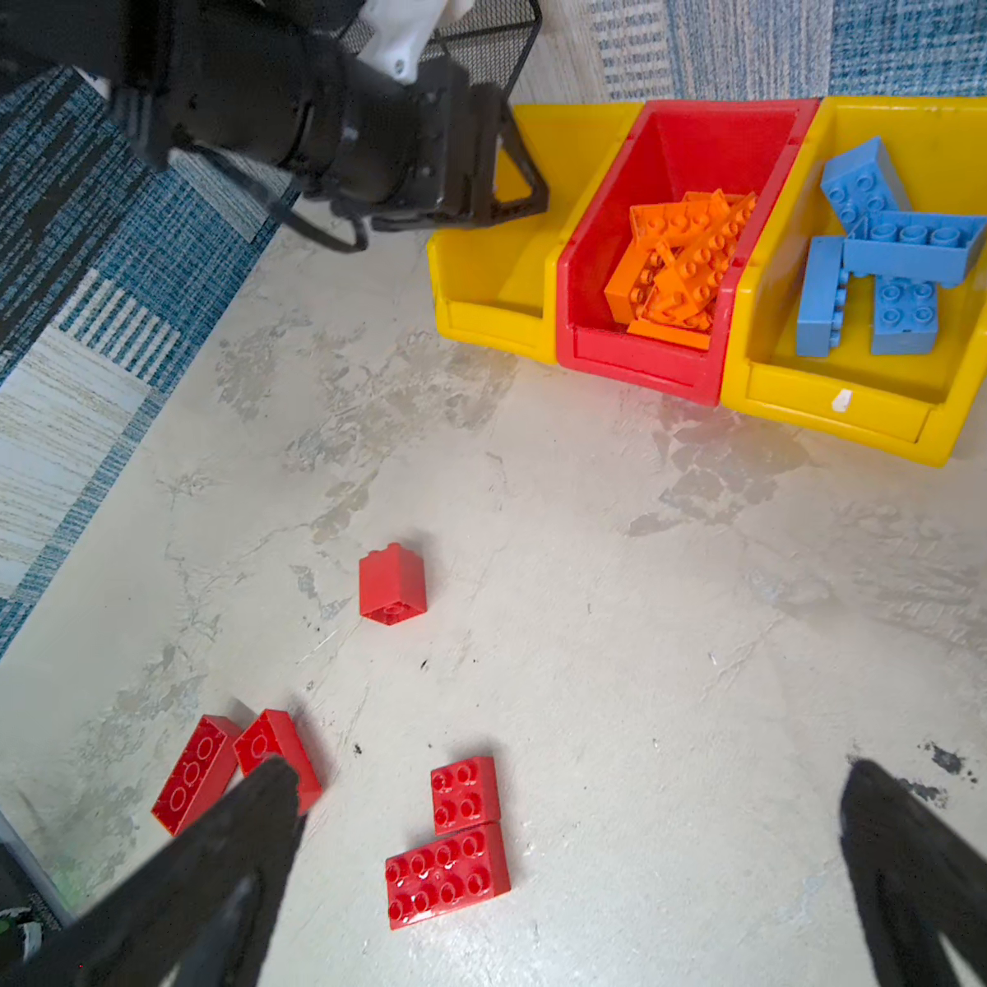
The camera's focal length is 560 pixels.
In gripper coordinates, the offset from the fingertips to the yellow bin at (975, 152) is 23.1 cm right, 10.4 cm up and 29.1 cm forward.
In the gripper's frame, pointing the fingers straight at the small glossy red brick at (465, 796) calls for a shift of 5.4 cm left and 19.3 cm down.
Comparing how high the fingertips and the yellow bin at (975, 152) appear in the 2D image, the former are lower.
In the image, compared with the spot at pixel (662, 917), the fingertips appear higher.
